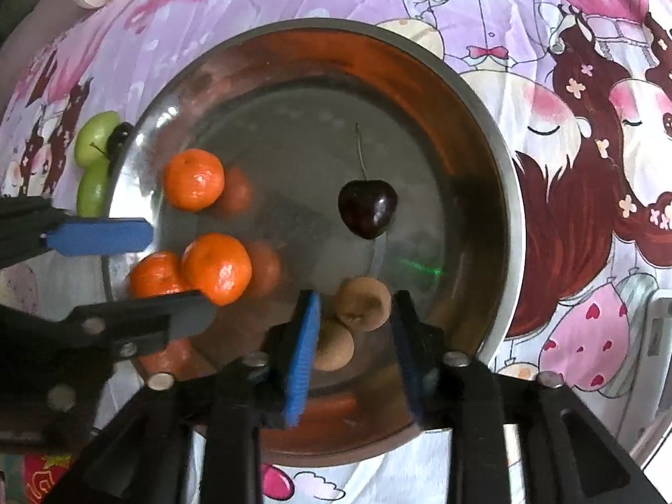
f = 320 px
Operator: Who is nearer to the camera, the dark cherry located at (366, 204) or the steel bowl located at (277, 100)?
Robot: The dark cherry
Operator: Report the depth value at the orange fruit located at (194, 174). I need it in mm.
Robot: 154 mm
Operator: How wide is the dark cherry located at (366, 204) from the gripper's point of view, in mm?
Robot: 27 mm
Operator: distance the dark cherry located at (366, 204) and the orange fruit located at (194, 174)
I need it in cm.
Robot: 9.2 cm
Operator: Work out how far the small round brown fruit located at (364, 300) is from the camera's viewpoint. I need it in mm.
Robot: 136 mm
